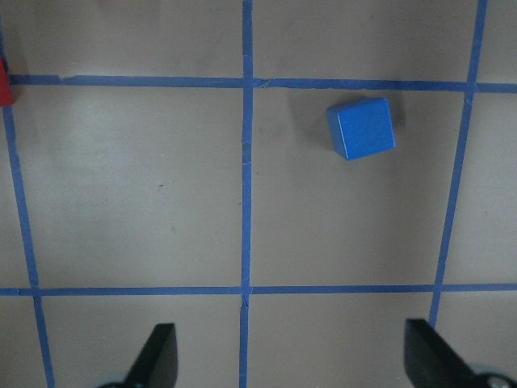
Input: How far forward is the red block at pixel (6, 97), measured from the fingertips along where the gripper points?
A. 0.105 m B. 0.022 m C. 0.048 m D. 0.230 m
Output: D
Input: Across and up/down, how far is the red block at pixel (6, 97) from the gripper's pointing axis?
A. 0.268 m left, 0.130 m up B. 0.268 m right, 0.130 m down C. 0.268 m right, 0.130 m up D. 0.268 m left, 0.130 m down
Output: A
